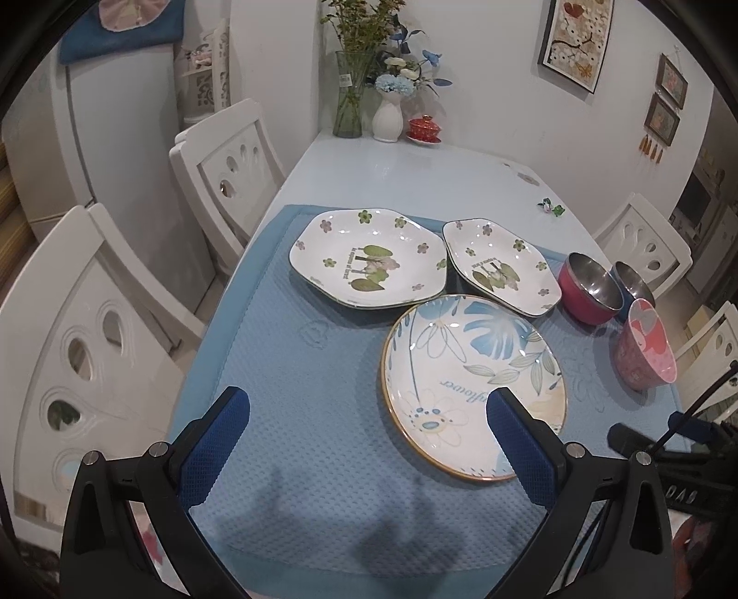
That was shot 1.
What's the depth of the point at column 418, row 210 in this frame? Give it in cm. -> 48.5
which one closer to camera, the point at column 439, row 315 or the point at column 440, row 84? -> point at column 439, row 315
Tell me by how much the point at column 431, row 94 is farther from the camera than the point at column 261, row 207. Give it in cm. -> 14.9
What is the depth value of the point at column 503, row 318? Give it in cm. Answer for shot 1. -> 29.9
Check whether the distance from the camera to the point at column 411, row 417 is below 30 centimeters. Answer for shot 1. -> yes
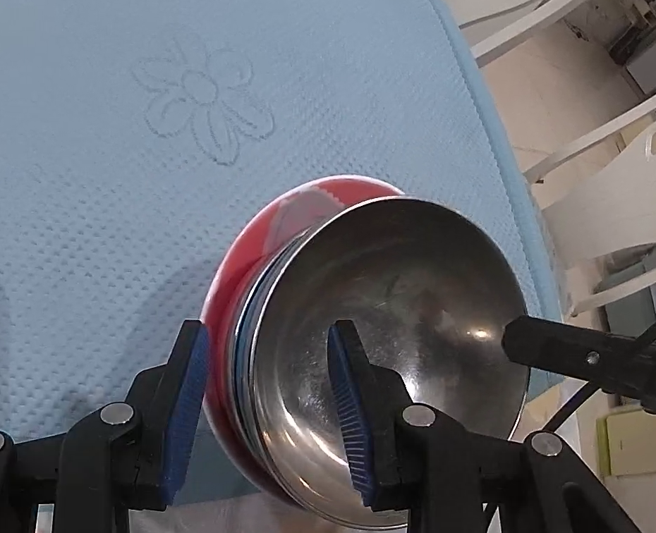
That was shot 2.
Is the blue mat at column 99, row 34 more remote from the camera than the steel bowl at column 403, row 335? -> yes
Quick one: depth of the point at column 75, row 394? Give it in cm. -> 17.2
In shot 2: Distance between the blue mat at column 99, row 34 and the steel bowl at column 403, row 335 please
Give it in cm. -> 26.3
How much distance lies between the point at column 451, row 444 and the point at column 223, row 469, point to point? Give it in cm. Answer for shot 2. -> 15.7
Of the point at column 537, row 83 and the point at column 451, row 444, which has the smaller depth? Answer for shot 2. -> point at column 451, row 444
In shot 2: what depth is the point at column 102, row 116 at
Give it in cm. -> 21.7
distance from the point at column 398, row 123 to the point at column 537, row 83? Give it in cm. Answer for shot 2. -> 244.5
